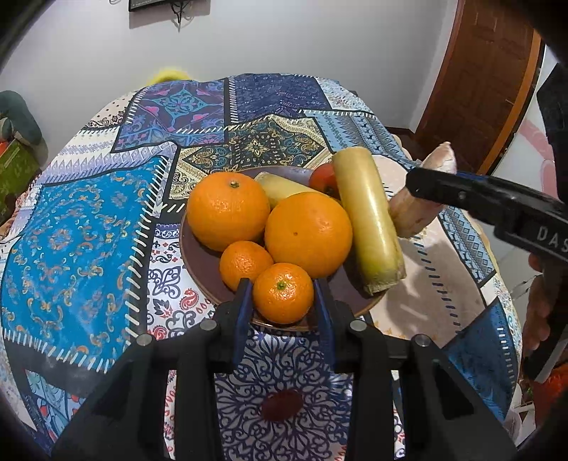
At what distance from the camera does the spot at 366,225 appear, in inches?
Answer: About 5.7 inches.
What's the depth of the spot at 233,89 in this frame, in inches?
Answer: About 15.8 inches.
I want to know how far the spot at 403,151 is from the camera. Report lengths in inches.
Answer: About 16.4 inches.
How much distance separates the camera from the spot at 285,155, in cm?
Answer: About 29.3 centimeters.
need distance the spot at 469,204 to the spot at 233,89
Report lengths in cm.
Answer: About 48.0 centimeters.
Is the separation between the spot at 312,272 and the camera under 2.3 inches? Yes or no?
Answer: No.
